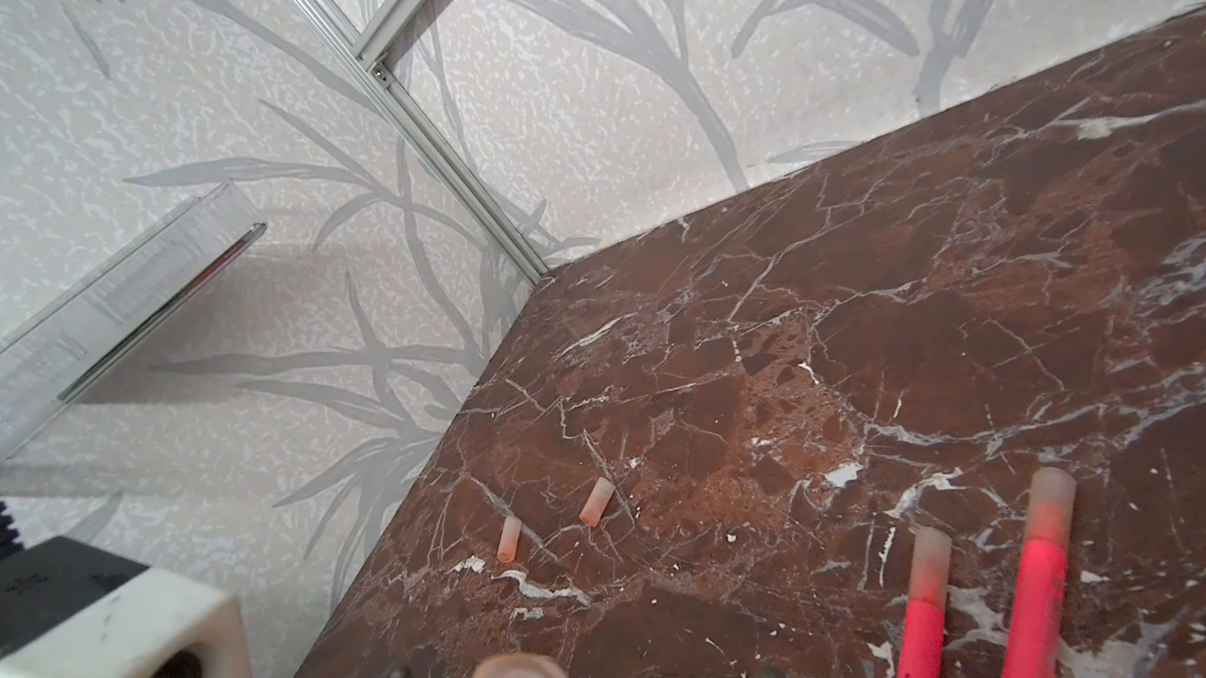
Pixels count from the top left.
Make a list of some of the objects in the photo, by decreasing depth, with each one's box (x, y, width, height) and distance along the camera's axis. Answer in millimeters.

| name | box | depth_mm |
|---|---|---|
| translucent marker cap | [908, 526, 44, 84] | 266 |
| translucent marker cap | [1026, 467, 50, 80] | 248 |

